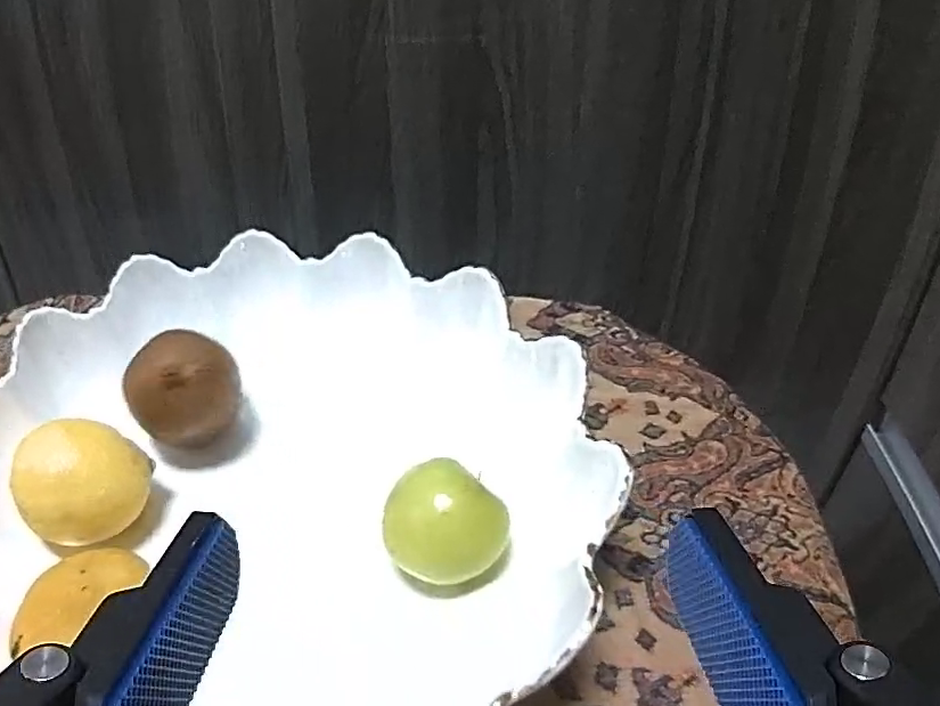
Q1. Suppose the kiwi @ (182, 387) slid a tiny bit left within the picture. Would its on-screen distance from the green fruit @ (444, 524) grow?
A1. yes

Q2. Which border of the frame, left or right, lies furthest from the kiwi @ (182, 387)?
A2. right

